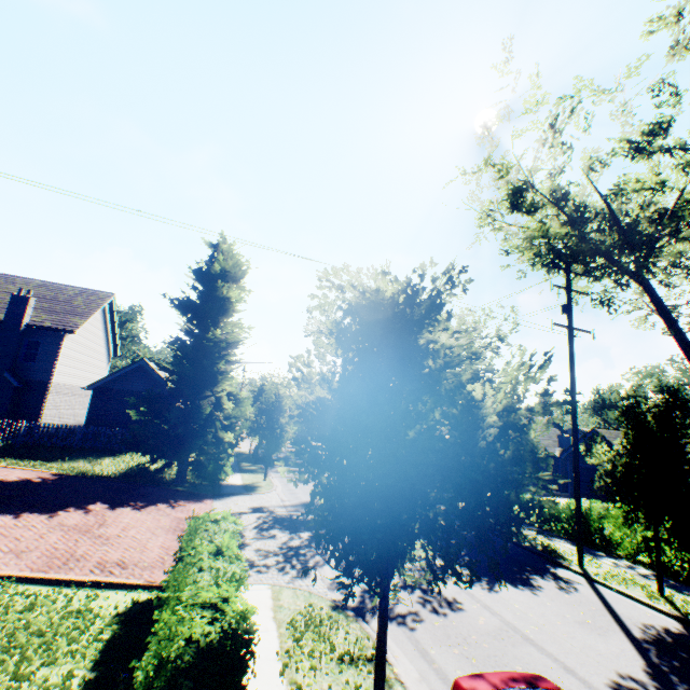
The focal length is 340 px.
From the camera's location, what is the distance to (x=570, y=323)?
1451cm

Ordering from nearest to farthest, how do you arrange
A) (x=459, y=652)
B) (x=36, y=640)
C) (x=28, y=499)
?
(x=36, y=640) < (x=459, y=652) < (x=28, y=499)

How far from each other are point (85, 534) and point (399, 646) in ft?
30.7

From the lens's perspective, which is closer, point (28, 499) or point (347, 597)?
point (347, 597)

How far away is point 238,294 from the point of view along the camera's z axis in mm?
20562

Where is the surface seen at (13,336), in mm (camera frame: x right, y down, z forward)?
(-20600, -502, 21438)

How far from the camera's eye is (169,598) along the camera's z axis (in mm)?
4961

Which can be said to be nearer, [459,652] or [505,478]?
[505,478]

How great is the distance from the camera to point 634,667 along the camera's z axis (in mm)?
7148

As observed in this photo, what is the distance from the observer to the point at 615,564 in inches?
519

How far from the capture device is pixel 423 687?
606cm

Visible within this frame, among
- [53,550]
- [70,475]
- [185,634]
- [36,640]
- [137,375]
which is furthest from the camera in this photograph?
[137,375]

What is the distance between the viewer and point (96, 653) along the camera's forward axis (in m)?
5.70

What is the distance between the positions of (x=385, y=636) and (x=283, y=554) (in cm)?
705

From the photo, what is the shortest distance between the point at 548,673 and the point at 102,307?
31.7m

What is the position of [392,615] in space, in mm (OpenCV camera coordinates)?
(1144, 6440, 8227)

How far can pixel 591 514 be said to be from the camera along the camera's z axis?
53.2ft

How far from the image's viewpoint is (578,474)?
1321 cm

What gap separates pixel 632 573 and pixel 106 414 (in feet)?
93.0

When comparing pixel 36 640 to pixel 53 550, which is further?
pixel 53 550

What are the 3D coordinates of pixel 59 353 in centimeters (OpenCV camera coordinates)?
(-1864, 53, 2255)

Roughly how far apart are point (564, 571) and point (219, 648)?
1324 centimetres

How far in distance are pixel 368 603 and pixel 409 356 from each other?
7021mm
